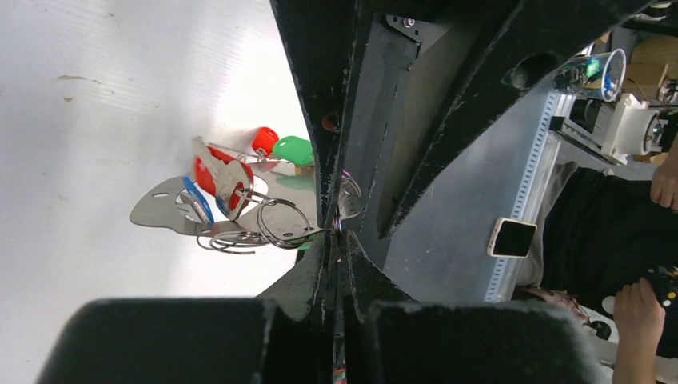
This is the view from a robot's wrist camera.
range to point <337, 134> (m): 0.093
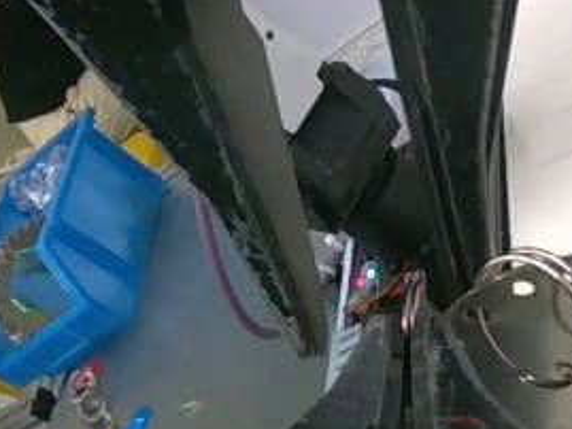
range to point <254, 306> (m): 0.733
